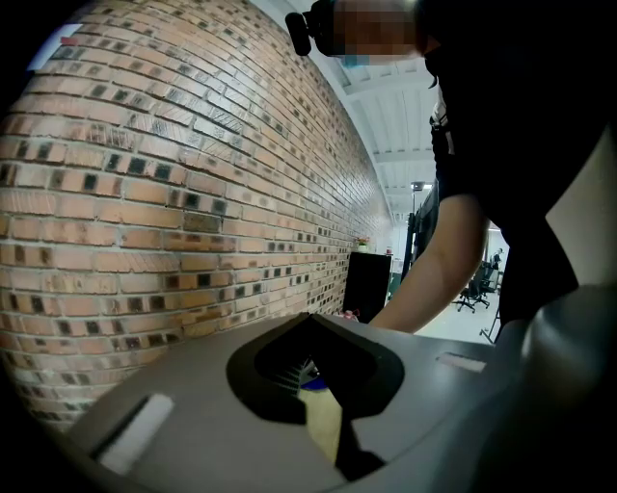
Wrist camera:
Input: Please compute the straight-line distance between the spot at (198, 176) and the spot at (304, 291).
(A) 36.1 cm (B) 79.7 cm (C) 53.7 cm (D) 24.3 cm
Output: (B)
Input: Pick the nearer of the spot at (380, 336) and the spot at (335, 230).
(A) the spot at (380, 336) (B) the spot at (335, 230)
Output: (A)
Input: how much behind the spot at (272, 252) is the spot at (401, 165)
(A) 122.4 cm (B) 324.5 cm (C) 199.3 cm
Output: (C)
Input: Give me the direct distance from the spot at (258, 195) to the spot at (401, 165).
(A) 341.6 cm (B) 191.2 cm (C) 107.0 cm
Output: (A)
Input: Depth reading at the spot at (304, 291)?
(A) 89.2 cm (B) 134.7 cm
Output: (A)
